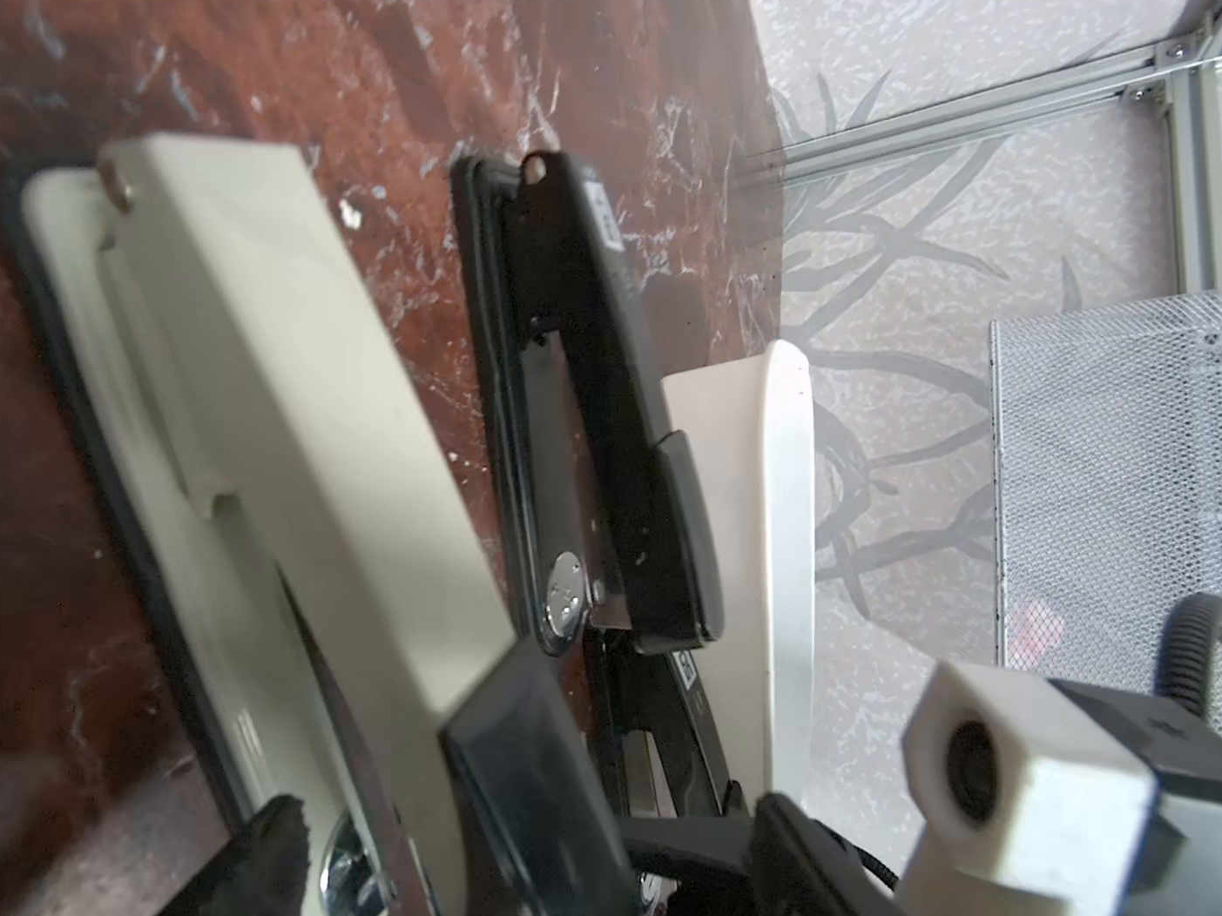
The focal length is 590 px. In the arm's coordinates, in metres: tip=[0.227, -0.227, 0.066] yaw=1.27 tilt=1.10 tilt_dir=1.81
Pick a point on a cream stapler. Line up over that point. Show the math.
Cream stapler: pixel (274, 353)
Going straight down, the gripper lands at: (523, 832)
Offset right in the image ≈ -0.032 m
Offset up in the image ≈ 0.069 m
Image right, in the arm's axes = (cos(yaw), sin(yaw)) = (cos(1.27), sin(1.27)) = (0.296, 0.955)
Image up, in the arm's axes = (-sin(yaw), cos(yaw)) = (-0.955, 0.296)
Move = offset right × image right + offset up × image up = -0.032 × (0.296, 0.955) + 0.069 × (-0.955, 0.296) = (-0.075, -0.010) m
Target = tip + move = (0.227, -0.227) + (-0.075, -0.010) = (0.152, -0.237) m
Distance to move = √((-0.075)² + (-0.010)²) = 0.076 m
Lined up already (within 0.02 m)? 0.076 ≥ 0.02, so no
